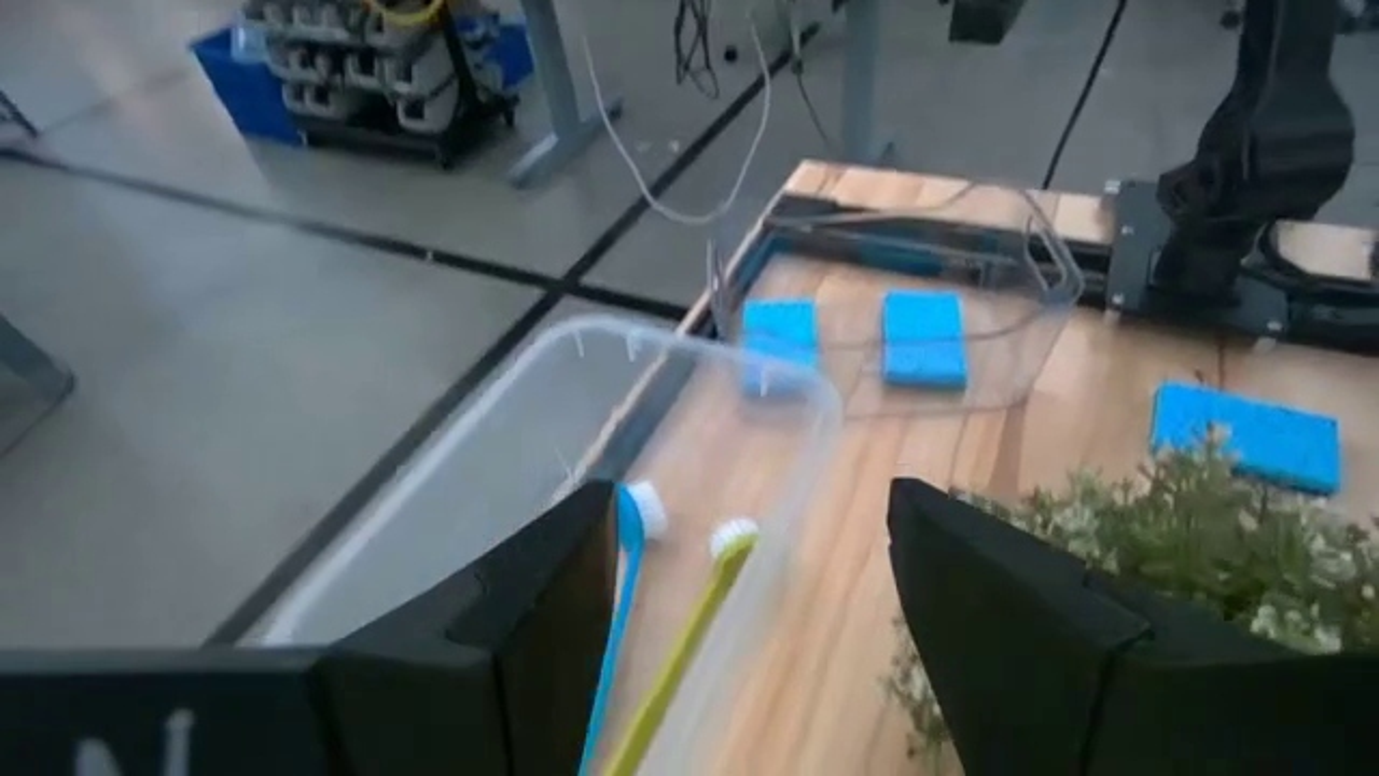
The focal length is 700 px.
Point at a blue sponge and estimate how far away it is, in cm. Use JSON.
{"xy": [921, 313], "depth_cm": 59.1}
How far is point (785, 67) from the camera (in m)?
3.105
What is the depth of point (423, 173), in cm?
279.8
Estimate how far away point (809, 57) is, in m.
3.168
